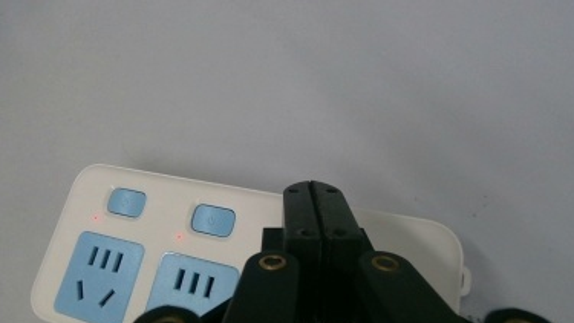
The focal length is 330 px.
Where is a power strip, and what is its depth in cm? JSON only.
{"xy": [156, 238], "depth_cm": 13.5}
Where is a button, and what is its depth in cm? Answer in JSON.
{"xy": [213, 218], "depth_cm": 13.3}
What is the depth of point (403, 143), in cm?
15.3
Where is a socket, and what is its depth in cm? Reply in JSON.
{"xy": [94, 294], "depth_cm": 13.4}
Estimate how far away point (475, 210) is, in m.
0.14
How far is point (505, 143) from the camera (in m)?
0.14
